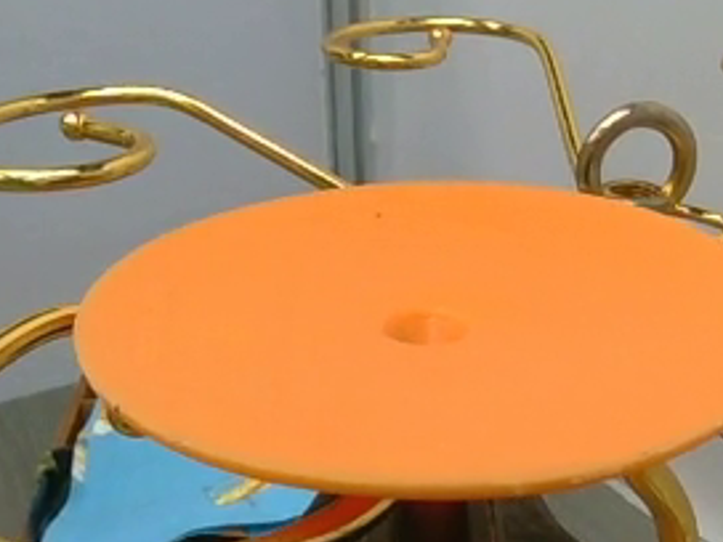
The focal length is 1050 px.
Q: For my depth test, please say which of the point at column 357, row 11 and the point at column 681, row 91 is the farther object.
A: the point at column 357, row 11
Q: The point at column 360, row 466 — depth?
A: approximately 9.0 cm
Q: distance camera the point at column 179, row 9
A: approximately 81.7 cm
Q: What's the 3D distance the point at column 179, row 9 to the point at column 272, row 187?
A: approximately 16.5 cm
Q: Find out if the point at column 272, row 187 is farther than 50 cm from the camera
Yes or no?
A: yes
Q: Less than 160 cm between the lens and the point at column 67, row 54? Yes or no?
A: yes
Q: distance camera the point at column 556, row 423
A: approximately 9.3 cm
